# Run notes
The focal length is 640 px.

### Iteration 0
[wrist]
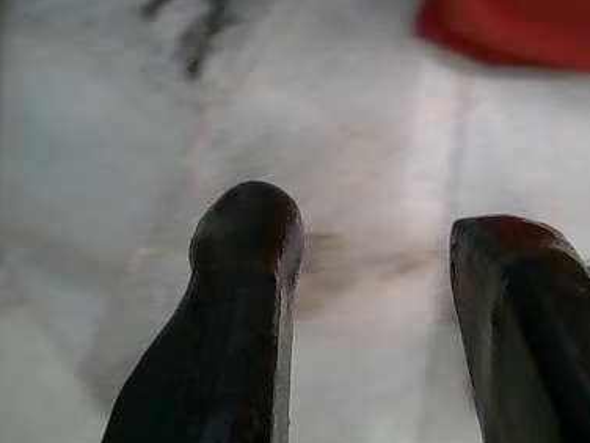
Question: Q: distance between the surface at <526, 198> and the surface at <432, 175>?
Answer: Approximately 95 mm

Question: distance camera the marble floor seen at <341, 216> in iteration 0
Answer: Approximately 645 mm


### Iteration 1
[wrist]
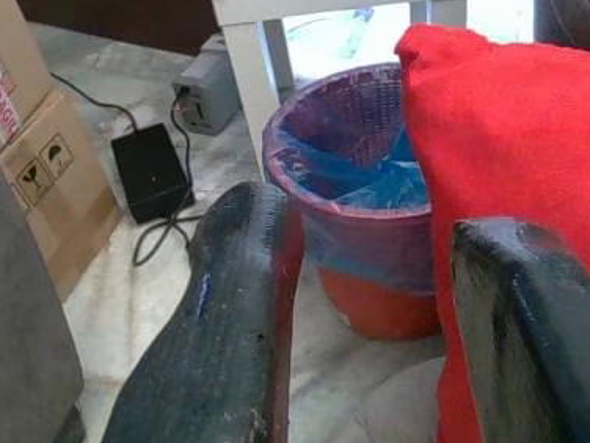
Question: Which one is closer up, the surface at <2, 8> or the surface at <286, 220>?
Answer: The surface at <286, 220>

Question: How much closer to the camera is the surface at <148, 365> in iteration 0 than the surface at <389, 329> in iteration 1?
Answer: 710 mm

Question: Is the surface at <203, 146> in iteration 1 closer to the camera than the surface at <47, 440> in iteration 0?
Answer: No


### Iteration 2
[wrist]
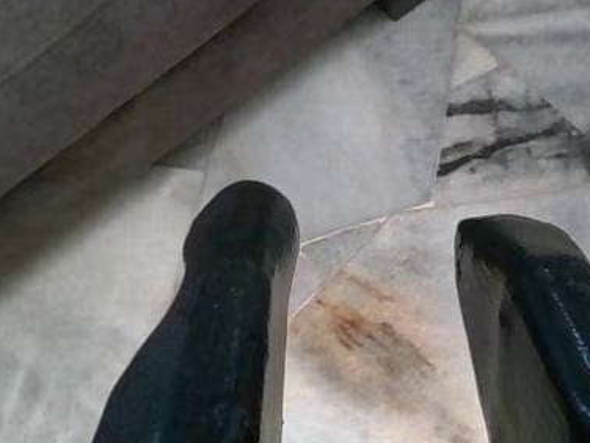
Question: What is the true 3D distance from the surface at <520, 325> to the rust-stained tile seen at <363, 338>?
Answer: Approximately 636 mm

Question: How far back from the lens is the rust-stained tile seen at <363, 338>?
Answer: Approximately 694 mm

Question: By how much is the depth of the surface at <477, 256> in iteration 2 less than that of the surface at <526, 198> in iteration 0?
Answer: 529 mm

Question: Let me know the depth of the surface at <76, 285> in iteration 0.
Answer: Approximately 694 mm

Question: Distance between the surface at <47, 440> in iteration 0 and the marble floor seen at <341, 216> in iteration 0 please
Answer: Approximately 405 mm

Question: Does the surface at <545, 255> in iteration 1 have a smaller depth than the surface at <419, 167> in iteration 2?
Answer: Yes

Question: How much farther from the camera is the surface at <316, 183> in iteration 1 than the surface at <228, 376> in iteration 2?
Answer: 635 mm

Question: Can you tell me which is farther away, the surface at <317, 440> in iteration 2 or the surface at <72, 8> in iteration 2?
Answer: The surface at <317, 440> in iteration 2

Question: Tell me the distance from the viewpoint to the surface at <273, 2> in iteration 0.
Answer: Approximately 644 mm

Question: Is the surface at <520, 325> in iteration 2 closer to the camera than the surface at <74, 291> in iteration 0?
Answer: Yes

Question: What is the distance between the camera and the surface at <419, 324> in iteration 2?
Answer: Approximately 684 mm

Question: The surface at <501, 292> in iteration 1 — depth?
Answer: Approximately 77 mm

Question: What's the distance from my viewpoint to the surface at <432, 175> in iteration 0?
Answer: Approximately 629 mm

